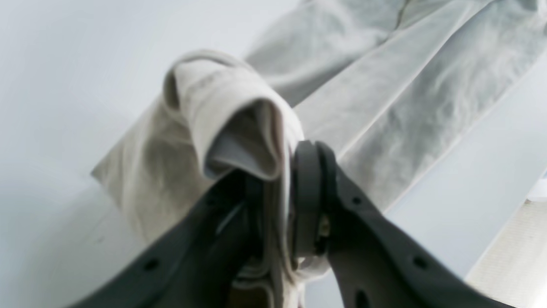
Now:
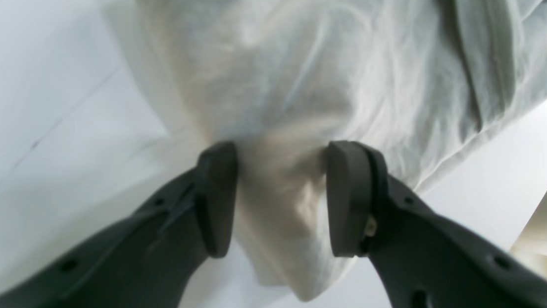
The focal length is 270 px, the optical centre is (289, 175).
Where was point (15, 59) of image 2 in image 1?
[121, 138]
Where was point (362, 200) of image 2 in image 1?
moved
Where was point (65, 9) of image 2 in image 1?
[139, 109]
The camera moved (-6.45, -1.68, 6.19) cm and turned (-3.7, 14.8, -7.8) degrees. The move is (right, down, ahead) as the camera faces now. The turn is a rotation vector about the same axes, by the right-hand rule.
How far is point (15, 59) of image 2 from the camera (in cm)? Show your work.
Same point in image 1: (121, 138)
Lens distortion: too large to triangulate
Depth by eye ≈ 9.1 cm
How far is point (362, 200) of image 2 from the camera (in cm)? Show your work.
Same point in image 1: it moved, so can't triangulate
Depth by eye ≈ 8.4 cm
